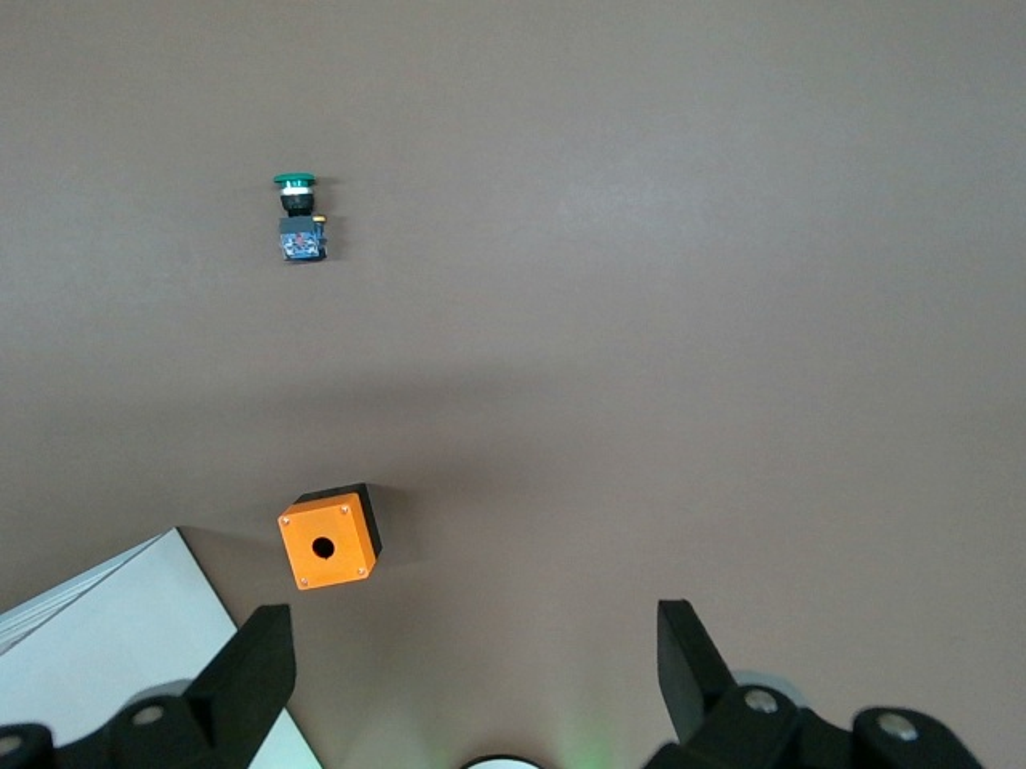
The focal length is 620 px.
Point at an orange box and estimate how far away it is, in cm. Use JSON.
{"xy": [329, 529], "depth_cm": 58.9}
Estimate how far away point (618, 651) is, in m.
0.68
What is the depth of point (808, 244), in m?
0.59
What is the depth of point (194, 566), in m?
0.65
